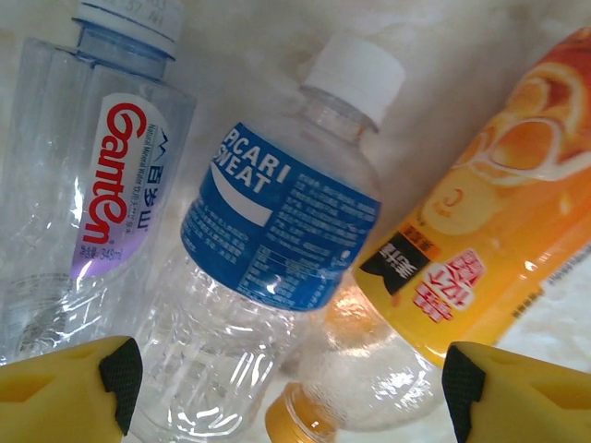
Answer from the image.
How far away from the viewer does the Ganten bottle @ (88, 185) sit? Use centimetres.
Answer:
11 centimetres
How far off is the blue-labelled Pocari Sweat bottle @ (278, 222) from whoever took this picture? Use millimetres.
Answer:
109 millimetres
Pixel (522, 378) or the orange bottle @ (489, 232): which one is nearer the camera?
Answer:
pixel (522, 378)
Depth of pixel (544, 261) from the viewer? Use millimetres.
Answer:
120 millimetres
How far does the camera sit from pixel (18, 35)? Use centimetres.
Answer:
15 centimetres
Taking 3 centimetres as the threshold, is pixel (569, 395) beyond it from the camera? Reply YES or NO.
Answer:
YES
